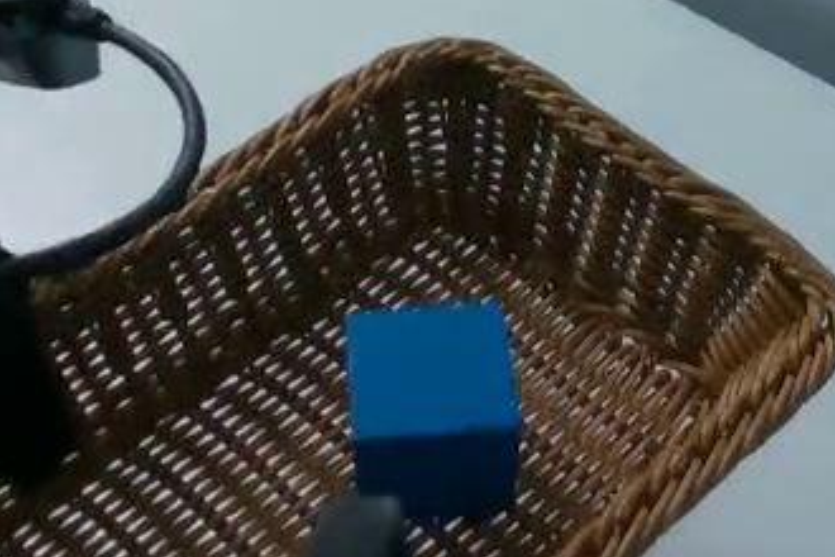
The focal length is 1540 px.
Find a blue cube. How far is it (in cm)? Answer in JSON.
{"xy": [431, 368], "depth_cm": 46.5}
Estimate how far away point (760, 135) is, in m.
0.804
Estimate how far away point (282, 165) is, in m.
0.577
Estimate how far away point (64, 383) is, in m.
0.532
